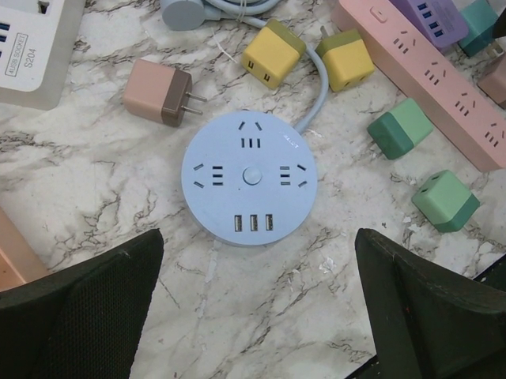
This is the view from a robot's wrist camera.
how much to nudge the hand left or right for the round blue power strip at (250, 178)
Report lengths in meters. Return JSON. Use signs: + is right.
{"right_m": -0.012}

How far do the fingertips need to slide left or right to match up with the white USB strip at (24, 47), in meters? Return JSON. Use signs: + is right.
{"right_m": -0.173}

lateral offset of the brown-pink plug from the gripper fingers, in meters? Return JSON. Use signs: + is right.
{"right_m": -0.082}

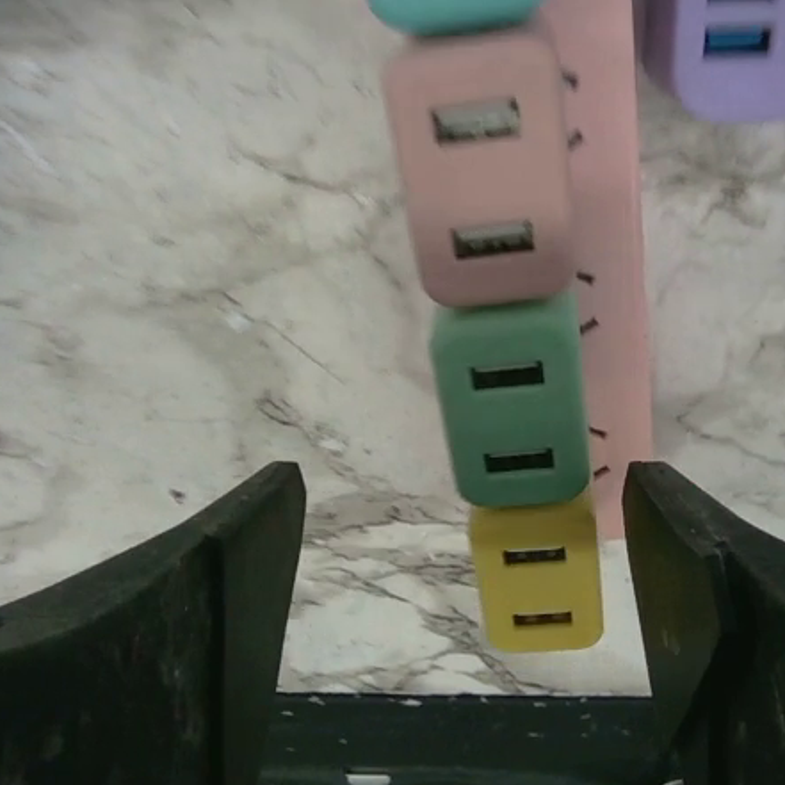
how much to nudge the hand left or right for the pink plug at (476, 171)
Report lengths in meters. Return JSON. Positive means right.
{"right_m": 0.003}

How far do the fingertips need to slide left or right to match up with the pink strip, in meters? Return JSON. Count right as positive.
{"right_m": 0.031}

lateral offset of the yellow plug at (536, 577) from the gripper fingers, in meters? Return JSON. Positive means right.
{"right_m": 0.014}

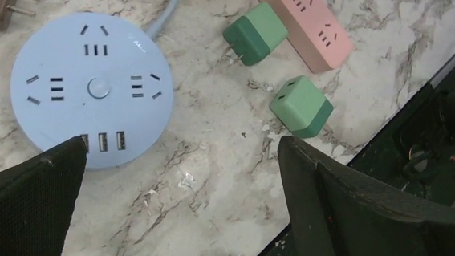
how much to nudge the hand left or right for the blue hub
Report lengths in meters. Return JSON. Positive means right.
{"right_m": -0.064}

How far do the fingertips need to slide left or right to match up with the green cube, in meters? Return JSON. Positive means right.
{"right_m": 0.100}

